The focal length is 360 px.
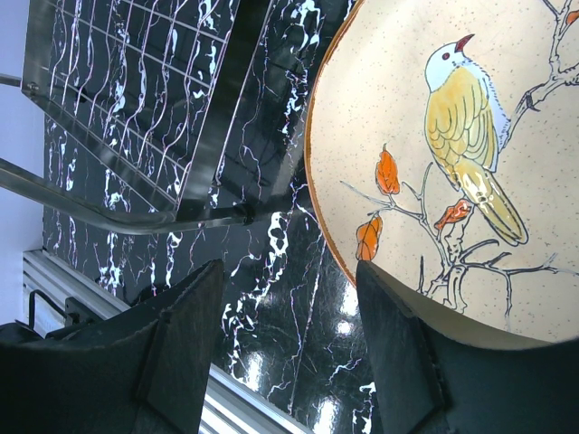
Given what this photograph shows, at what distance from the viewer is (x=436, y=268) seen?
0.601ft

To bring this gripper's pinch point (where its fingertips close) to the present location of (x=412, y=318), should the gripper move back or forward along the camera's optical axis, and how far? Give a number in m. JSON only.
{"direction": "back", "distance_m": 0.065}

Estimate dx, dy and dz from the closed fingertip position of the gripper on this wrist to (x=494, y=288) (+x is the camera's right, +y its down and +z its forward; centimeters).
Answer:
(9.6, 1.2, 1.5)

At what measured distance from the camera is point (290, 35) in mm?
321

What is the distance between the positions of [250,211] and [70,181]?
399mm

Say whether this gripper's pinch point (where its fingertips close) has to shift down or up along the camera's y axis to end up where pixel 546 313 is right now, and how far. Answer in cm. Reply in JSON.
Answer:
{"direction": "down", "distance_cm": 2.0}

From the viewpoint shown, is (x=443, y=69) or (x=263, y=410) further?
(x=263, y=410)

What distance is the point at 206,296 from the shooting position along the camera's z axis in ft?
0.39

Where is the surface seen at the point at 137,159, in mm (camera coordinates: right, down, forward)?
(-210, -82, 474)

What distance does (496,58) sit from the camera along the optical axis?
0.530ft

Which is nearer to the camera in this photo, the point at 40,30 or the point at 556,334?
the point at 556,334

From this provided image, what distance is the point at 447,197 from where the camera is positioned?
0.591 feet

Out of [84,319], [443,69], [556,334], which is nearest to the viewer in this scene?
[556,334]

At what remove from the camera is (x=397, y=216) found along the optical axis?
0.652ft

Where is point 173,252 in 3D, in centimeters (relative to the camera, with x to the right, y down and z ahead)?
(-15.1, 4.0, 44.6)

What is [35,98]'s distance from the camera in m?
0.48

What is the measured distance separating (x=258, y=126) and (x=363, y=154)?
6.64 inches

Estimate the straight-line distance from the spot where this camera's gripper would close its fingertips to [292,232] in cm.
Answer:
19.0

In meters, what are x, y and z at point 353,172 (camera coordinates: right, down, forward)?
(0.036, -0.029, 0.214)

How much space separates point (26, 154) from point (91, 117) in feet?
0.85

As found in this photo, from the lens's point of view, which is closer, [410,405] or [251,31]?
[410,405]

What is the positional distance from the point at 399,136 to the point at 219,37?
0.27m

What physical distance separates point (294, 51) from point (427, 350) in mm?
309

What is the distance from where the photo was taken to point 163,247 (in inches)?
17.97

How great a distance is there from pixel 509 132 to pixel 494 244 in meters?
0.05

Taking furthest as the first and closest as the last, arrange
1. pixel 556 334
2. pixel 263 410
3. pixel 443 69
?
pixel 263 410, pixel 443 69, pixel 556 334

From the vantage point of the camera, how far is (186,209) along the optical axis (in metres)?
0.30
